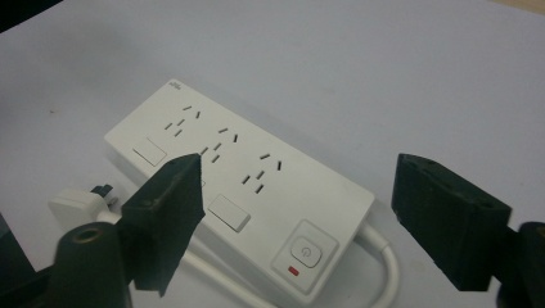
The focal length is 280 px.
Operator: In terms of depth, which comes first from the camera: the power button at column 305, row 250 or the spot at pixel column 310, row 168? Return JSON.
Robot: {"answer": "power button at column 305, row 250"}
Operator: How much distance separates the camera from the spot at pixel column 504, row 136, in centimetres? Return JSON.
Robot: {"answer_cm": 23.2}
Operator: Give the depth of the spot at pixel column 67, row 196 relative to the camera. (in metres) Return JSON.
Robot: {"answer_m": 0.203}
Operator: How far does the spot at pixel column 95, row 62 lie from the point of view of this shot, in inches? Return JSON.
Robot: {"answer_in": 13.1}
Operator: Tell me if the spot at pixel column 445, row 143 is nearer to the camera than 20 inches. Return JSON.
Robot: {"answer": true}
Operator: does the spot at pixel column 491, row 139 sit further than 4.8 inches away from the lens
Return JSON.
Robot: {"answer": true}
